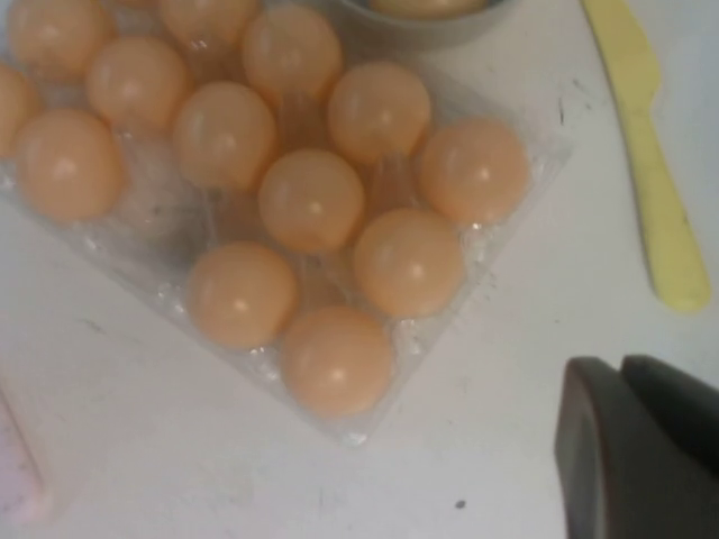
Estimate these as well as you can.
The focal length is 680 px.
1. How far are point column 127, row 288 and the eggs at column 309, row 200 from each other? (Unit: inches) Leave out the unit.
4.4
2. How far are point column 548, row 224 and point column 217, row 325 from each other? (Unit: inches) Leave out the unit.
6.3
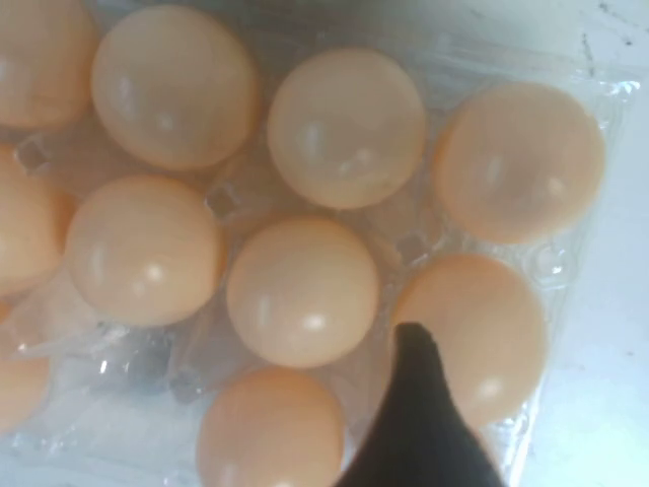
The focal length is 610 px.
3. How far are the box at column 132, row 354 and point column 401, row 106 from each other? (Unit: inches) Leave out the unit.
5.2
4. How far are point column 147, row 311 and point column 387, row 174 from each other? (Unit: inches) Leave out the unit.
3.0
